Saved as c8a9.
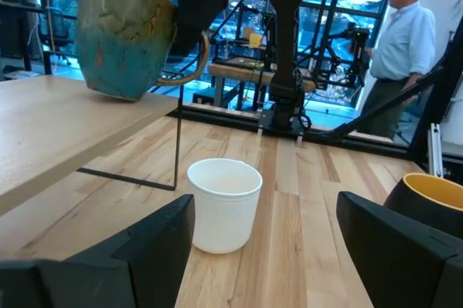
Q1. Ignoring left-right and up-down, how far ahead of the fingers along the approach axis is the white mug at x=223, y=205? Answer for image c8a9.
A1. 15.8 cm

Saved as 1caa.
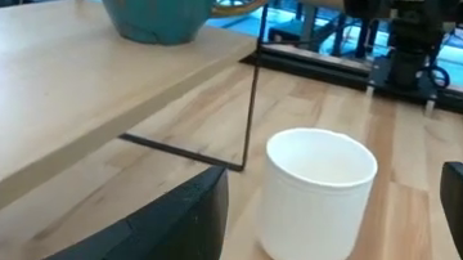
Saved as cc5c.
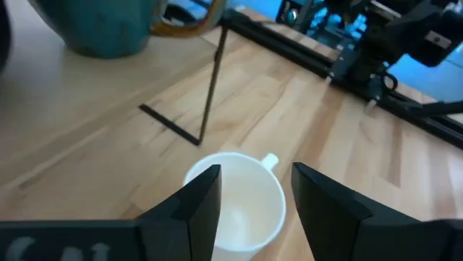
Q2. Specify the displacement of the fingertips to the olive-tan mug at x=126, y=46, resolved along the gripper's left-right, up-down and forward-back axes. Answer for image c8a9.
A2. 12.3 cm to the left; 6.5 cm up; 19.8 cm forward

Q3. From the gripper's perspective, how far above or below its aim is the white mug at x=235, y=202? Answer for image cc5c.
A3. 10.1 cm down

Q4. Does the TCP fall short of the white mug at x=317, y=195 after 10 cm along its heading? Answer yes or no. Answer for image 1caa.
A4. yes

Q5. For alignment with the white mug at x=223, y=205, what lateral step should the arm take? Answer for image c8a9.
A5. 2.6 cm to the left

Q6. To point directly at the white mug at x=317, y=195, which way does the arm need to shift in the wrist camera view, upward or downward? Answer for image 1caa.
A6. down

